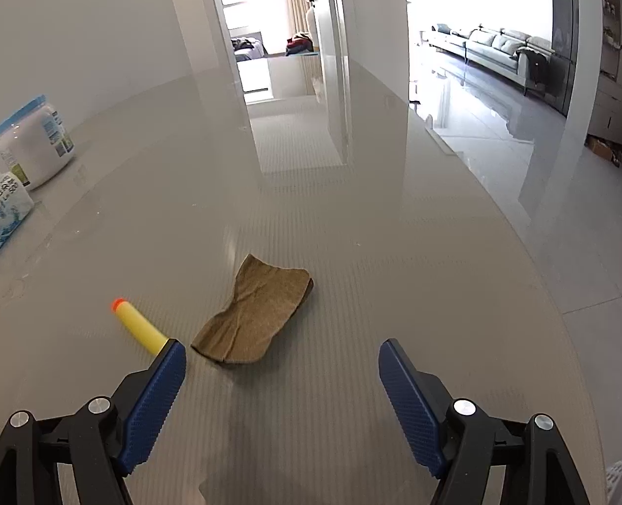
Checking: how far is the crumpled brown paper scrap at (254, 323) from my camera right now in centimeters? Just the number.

15.4

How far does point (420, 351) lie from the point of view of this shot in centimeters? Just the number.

14.5

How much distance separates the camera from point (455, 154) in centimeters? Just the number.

28.2

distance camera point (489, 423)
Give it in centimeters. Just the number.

6.3

